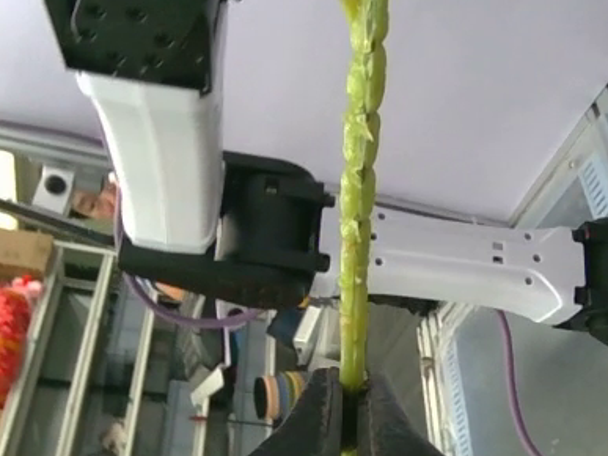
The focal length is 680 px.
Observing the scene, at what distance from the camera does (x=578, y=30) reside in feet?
2.32

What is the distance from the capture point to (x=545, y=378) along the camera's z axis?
2.472ft

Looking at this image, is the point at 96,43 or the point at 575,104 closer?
the point at 96,43

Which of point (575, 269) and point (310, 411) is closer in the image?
point (310, 411)

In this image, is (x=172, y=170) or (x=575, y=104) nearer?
(x=172, y=170)

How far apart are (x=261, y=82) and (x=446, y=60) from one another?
201 mm

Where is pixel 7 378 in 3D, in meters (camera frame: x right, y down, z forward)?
(-1.517, 0.777, 3.557)

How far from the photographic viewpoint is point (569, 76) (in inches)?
29.45

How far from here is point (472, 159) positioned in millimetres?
840

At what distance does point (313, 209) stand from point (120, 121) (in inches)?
7.31

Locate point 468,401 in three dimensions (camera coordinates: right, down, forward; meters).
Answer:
(0.233, 0.245, 0.925)

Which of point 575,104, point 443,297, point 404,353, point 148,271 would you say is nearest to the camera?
point 148,271

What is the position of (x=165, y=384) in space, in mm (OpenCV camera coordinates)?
(-777, 891, 3863)

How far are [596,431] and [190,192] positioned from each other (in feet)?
1.60

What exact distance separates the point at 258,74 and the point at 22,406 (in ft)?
11.04

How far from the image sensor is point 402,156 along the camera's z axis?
0.84 meters

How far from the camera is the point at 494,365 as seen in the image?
87.3cm

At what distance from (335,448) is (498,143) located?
77.6 centimetres

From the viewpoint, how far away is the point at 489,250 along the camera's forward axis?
0.48m

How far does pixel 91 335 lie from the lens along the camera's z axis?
3842mm

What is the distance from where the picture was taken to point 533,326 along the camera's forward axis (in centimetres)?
80.4

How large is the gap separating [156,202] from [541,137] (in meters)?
0.56

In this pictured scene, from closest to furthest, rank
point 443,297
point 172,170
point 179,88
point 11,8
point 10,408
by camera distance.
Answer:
point 179,88 < point 172,170 < point 443,297 < point 11,8 < point 10,408
